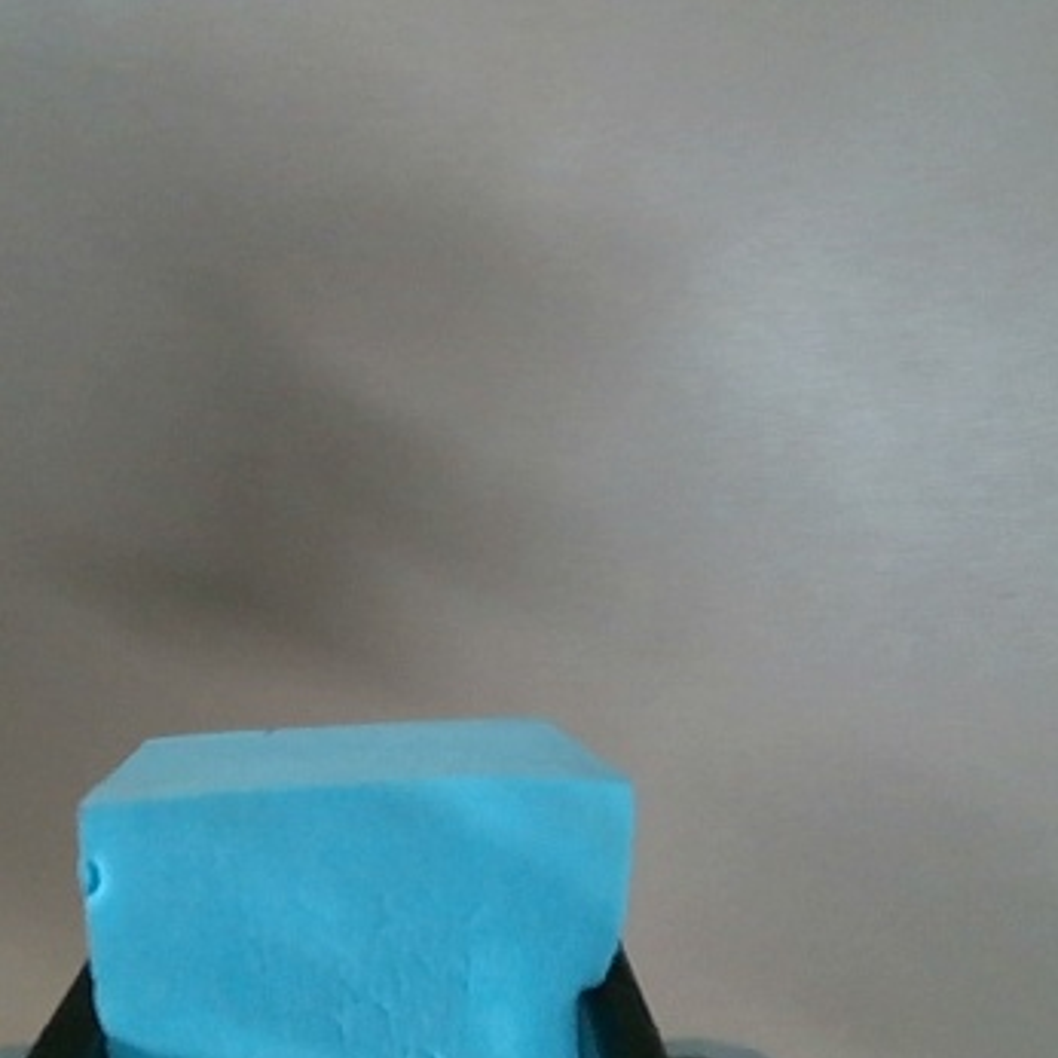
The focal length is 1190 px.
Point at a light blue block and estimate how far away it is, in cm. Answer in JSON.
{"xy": [356, 924], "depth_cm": 12.7}
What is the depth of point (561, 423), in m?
0.331
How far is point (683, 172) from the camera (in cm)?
31.4
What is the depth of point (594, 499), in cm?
33.5
